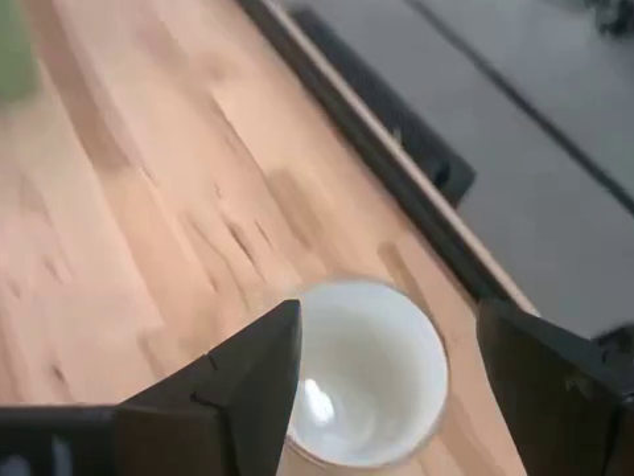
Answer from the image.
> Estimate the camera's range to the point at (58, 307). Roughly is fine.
33cm
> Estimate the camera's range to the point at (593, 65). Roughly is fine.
209cm
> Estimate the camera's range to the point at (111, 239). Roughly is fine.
36cm
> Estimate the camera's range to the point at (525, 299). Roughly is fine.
35cm
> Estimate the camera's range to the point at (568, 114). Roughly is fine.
188cm
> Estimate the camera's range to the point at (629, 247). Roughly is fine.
150cm
